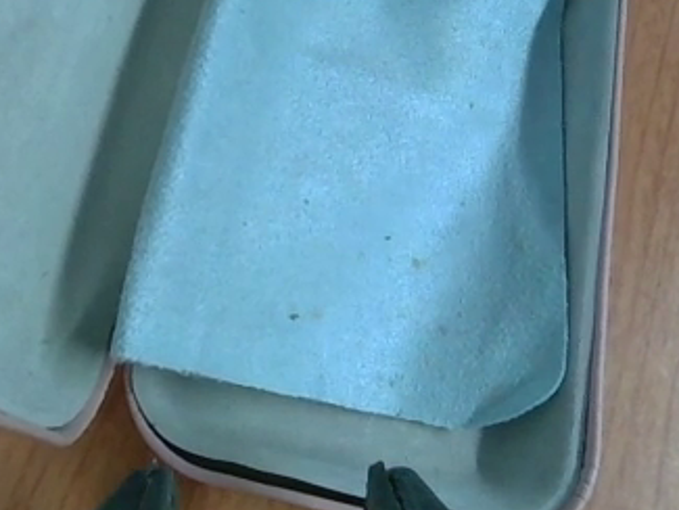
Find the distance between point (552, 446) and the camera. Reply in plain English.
Along the camera's viewing axis, point (552, 446) is 13 centimetres out.
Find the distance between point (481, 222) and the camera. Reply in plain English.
Along the camera's viewing axis, point (481, 222) is 14 centimetres out.
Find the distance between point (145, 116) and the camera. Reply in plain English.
Along the camera's viewing axis, point (145, 116) is 12 centimetres out.
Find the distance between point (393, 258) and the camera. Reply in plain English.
Along the camera's viewing axis, point (393, 258) is 13 centimetres out.
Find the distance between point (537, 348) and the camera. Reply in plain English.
Along the camera's viewing axis, point (537, 348) is 13 centimetres out.
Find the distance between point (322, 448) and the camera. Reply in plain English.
Along the camera's viewing axis, point (322, 448) is 12 centimetres out.
